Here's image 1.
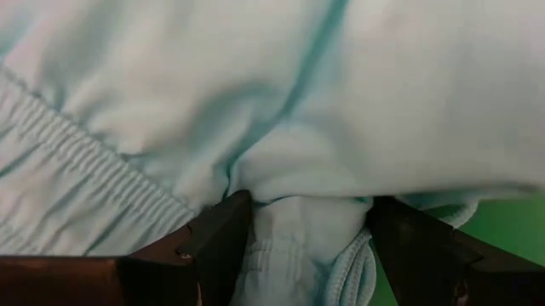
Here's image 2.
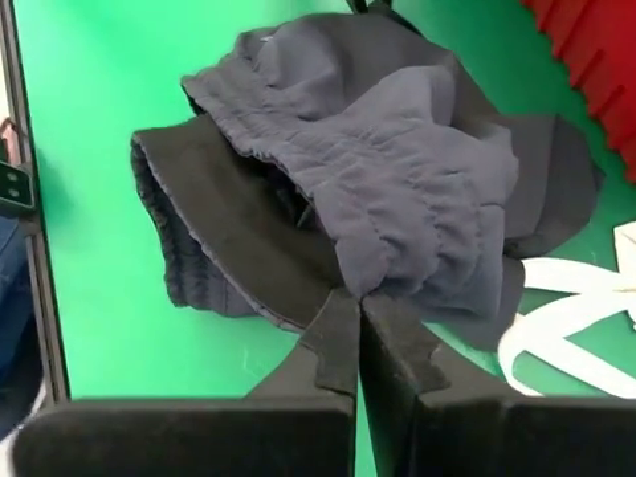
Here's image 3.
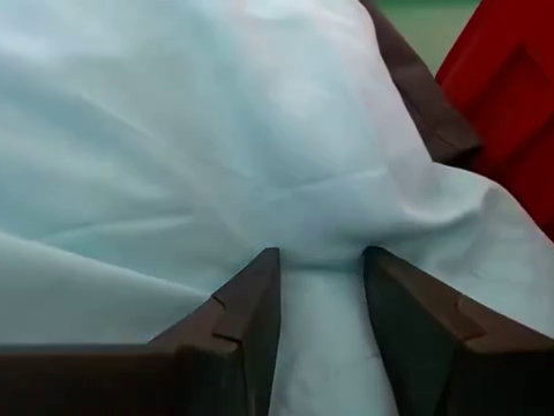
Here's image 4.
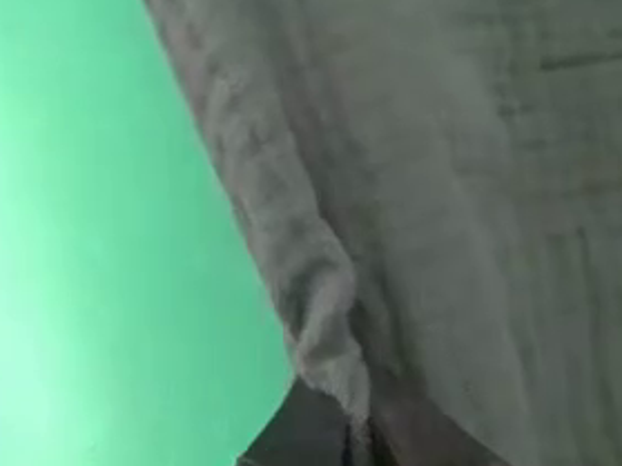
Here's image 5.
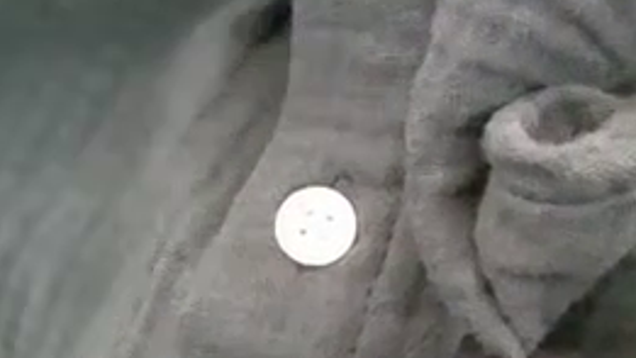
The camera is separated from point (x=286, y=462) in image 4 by 7.0 centimeters.
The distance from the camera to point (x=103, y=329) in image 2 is 41.1 centimeters.
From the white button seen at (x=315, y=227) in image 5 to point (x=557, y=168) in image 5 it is 3.9 centimeters.
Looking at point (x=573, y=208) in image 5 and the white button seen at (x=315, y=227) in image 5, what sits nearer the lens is point (x=573, y=208) in image 5.
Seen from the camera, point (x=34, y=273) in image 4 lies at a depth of 23.0 centimeters.
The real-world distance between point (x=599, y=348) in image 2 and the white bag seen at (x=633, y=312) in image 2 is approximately 4.1 centimeters.
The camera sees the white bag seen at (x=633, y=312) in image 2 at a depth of 34.2 centimeters.
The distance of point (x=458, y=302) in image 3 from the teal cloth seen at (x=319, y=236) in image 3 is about 4.8 centimeters.
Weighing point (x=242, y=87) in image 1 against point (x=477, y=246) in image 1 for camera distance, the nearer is point (x=477, y=246) in image 1.
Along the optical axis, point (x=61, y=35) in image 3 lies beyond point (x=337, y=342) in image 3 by 2.6 centimeters.
